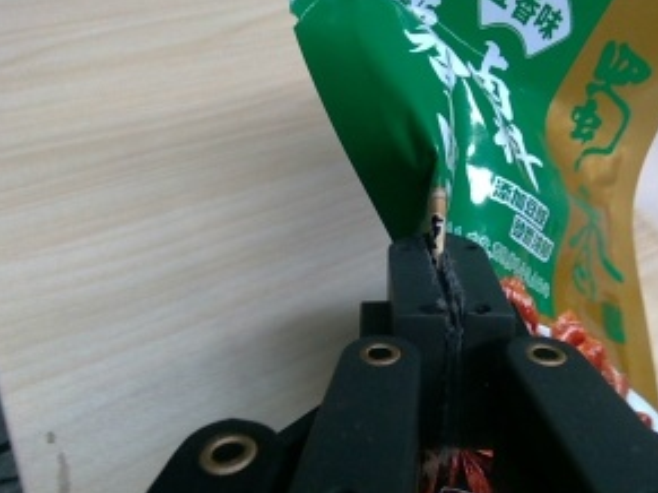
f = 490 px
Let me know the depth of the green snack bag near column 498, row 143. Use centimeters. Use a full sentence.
Measured from the camera, the green snack bag near column 498, row 143 is 13.3 cm away.
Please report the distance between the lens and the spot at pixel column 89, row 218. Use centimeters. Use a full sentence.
The range from the camera to the spot at pixel column 89, row 218 is 20.8 cm.
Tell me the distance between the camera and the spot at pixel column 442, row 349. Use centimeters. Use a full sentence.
The spot at pixel column 442, row 349 lies at roughly 7.8 cm from the camera.
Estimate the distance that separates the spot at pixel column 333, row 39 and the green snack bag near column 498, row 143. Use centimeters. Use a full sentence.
The 3D distance between the spot at pixel column 333, row 39 and the green snack bag near column 498, row 143 comes to 5.5 cm.
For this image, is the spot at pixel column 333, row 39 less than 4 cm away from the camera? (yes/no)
no
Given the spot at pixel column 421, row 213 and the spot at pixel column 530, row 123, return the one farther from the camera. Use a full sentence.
Of the spot at pixel column 421, row 213 and the spot at pixel column 530, row 123, the more remote from the camera is the spot at pixel column 530, row 123.
